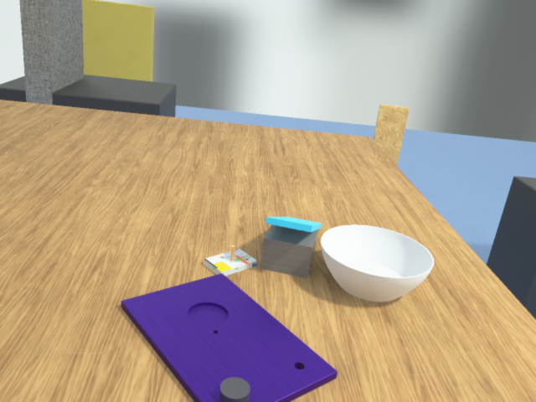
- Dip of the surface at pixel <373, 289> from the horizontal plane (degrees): 61
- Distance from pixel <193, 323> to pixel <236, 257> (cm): 16.5
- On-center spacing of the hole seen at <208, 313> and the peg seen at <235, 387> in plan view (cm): 12.8
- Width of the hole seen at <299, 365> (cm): 1.1
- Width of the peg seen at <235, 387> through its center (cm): 2.7
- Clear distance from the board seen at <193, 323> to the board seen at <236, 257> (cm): 0.4
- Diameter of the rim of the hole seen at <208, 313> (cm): 4.6
